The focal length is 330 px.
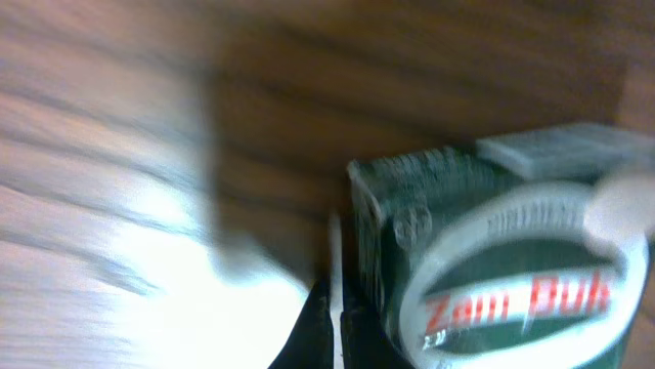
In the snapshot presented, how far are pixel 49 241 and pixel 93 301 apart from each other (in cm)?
2.1

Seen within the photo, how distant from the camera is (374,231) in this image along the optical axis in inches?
3.13

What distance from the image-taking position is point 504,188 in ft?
0.251

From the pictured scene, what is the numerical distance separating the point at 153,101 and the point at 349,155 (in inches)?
1.90

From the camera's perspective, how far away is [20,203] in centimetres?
8.2

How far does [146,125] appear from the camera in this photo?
0.078m

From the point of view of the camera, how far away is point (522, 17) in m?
0.077

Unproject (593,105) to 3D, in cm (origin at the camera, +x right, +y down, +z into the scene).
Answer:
(7.0, -2.0, 8.6)

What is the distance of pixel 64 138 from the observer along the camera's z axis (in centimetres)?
7.7

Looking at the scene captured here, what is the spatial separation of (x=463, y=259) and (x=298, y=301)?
0.049 meters

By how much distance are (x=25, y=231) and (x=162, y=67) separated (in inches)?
2.23

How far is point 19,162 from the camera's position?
0.078 metres

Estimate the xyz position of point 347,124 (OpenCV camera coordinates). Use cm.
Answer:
(0.6, -1.4, 8.2)

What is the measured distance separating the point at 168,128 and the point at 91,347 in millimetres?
74

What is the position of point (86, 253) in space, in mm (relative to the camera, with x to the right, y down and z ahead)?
(-64, 19, 88)

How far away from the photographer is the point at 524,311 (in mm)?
83

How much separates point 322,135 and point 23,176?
7.3cm

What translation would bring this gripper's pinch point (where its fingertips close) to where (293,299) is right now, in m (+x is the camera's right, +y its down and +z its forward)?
(-0.009, 0.000, 0.004)

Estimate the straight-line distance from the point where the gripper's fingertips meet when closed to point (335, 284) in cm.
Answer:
0.7

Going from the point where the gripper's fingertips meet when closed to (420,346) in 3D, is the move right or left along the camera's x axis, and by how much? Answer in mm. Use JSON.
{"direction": "right", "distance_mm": 24}

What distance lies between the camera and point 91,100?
7.5cm
